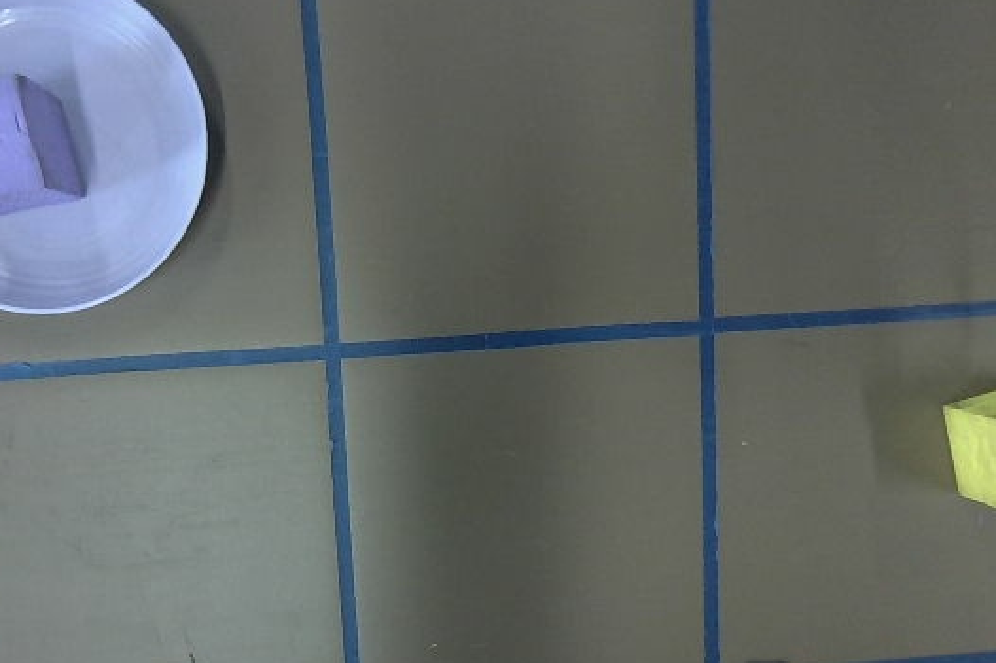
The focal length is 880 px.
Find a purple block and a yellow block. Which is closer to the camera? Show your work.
Purple block: at (0, 133), depth ≈ 47.0 cm
Yellow block: at (972, 421), depth ≈ 55.2 cm
Comparison: 47.0 < 55.2
Answer: purple block
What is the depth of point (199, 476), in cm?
55.8
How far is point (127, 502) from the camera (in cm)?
55.8
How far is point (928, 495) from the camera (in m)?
0.579
